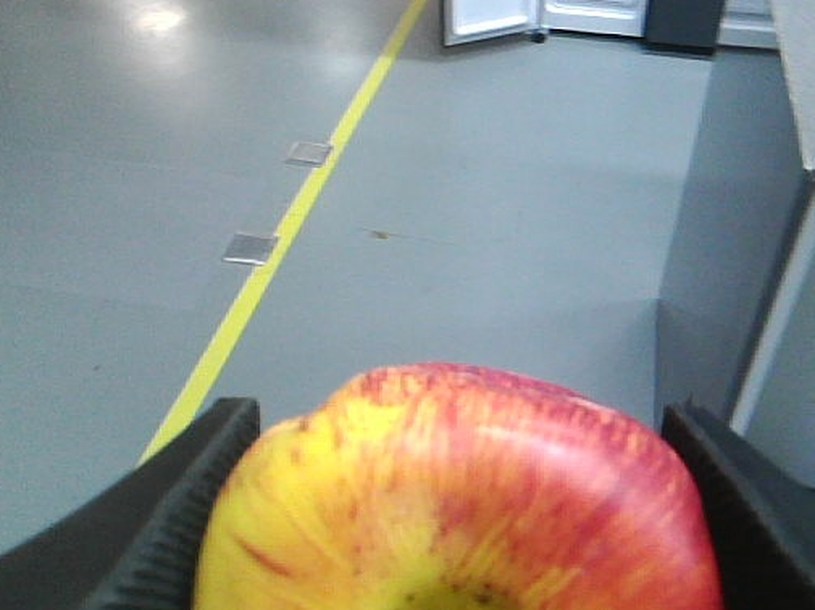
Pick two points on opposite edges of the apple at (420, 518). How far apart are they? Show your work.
True size ≈ 5.8 cm
Edge pixels: (210, 518), (702, 518)
Size in pixels = 702 - 210 = 492 px
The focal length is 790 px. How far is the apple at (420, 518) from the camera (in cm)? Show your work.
Depth = focal length * true size / size in pixels = 790 * 5.8 / 492 = 9.3 cm
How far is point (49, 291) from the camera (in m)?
1.930
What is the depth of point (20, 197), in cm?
220.5
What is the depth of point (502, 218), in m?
2.134
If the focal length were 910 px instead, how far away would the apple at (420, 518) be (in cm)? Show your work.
Depth = focal length * true size / size in pixels = 910 * 5.8 / 492 = 10.7 cm
